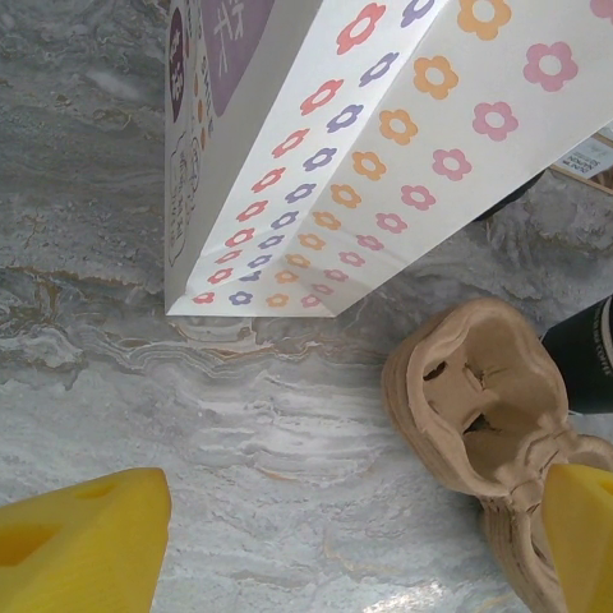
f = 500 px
From the wrist camera's view, which side of the dark cup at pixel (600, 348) faces away from the gripper: left or right?
Answer: Right.
If you counted objects on each side of the photo's vertical midline, which side's count, left or right, would leave out the dark cup?
Answer: Left.
